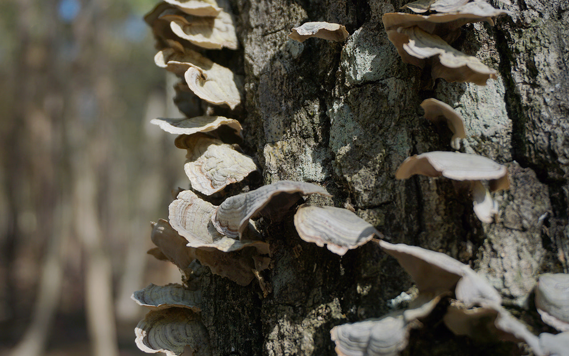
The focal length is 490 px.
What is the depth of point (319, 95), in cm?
24.7
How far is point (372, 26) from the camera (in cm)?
23.2
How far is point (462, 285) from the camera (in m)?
0.166
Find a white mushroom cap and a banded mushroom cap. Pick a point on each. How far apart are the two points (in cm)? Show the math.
White mushroom cap: pixel (257, 202), depth ≈ 19.5 cm
Banded mushroom cap: pixel (442, 274), depth ≈ 17.2 cm
Difference in the image plane ≈ 7.0 cm
Depth difference = 19.5 − 17.2 = 2.3 cm
Total distance = √(difference in the image plane² + depth difference²) = √(7.0² + 2.3²) = 7.4 cm
